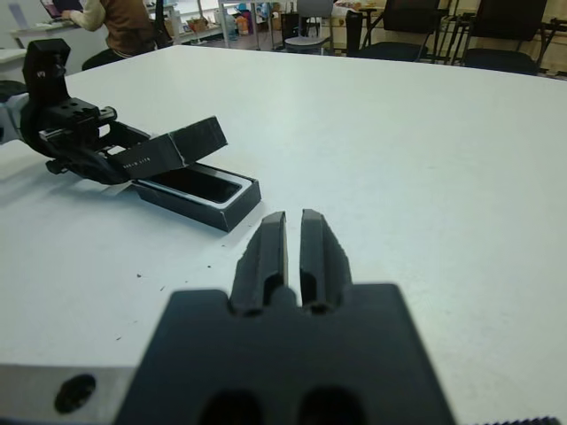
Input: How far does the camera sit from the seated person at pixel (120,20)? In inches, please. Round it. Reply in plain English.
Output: The camera sees the seated person at pixel (120,20) at a depth of 63 in.
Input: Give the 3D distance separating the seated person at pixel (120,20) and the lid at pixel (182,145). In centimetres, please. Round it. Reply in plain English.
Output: Measured point to point, the seated person at pixel (120,20) and the lid at pixel (182,145) are 210 cm apart.
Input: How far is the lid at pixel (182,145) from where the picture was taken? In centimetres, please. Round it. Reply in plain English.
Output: The distance between the lens and the lid at pixel (182,145) is 20 cm.
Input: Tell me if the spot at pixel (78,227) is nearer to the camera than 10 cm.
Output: No.
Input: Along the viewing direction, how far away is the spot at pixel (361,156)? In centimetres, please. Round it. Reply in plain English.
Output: The camera is separated from the spot at pixel (361,156) by 27 cm.
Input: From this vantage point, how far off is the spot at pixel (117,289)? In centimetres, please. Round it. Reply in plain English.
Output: The depth of the spot at pixel (117,289) is 17 cm.
